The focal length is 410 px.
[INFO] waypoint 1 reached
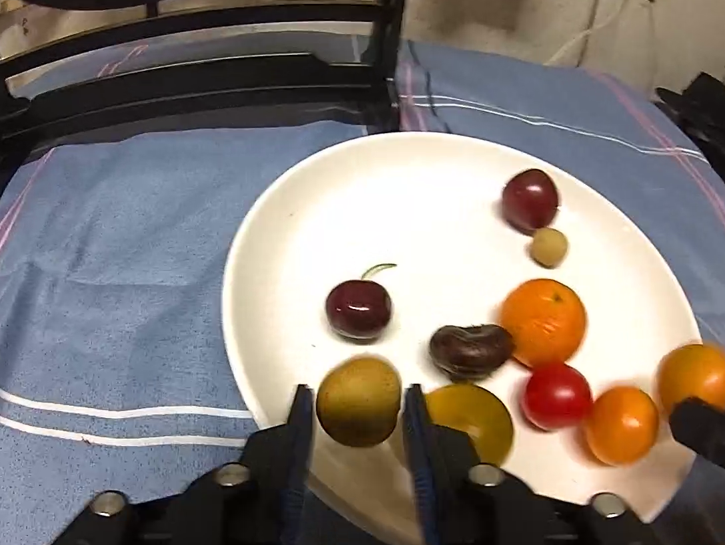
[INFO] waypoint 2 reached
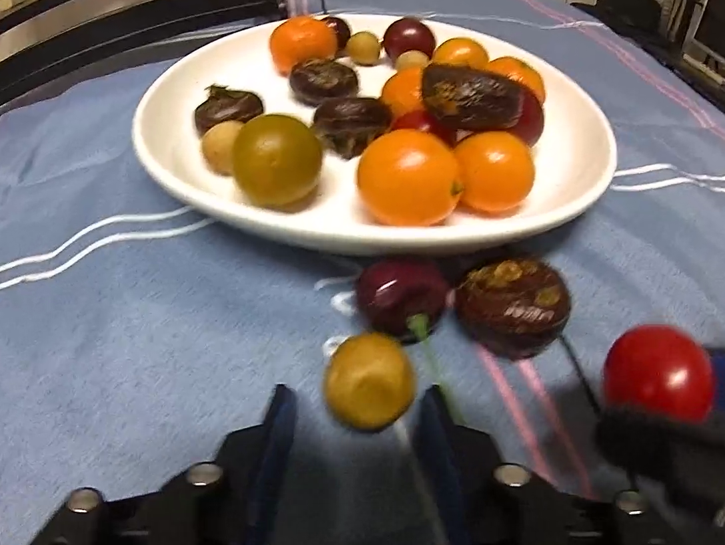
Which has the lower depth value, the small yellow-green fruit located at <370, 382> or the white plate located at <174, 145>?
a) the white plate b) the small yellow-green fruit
b)
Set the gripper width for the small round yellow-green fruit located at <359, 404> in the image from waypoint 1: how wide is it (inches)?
0.9 in
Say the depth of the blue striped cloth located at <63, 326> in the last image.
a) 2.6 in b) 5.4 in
b)
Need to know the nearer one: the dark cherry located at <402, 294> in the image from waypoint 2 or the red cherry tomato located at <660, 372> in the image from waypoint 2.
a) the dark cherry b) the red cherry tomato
b)
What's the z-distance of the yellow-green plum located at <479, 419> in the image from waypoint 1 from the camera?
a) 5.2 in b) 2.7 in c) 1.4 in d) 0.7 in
a)
